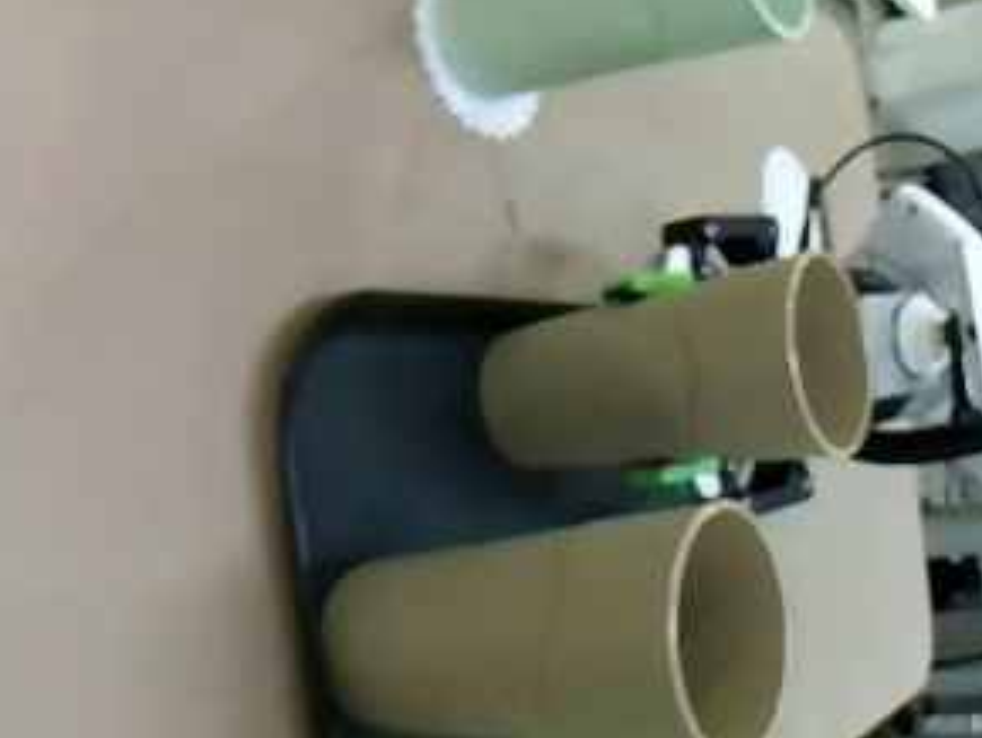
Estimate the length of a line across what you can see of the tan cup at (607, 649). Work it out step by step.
Real size ≈ 16.6 cm
Edge pixels: (334, 690), (783, 624)
Apparent size = √((783 − 334)² + (690 − 624)²) = 454 px
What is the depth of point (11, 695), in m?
0.339
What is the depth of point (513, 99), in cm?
59.4
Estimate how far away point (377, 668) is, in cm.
43.0
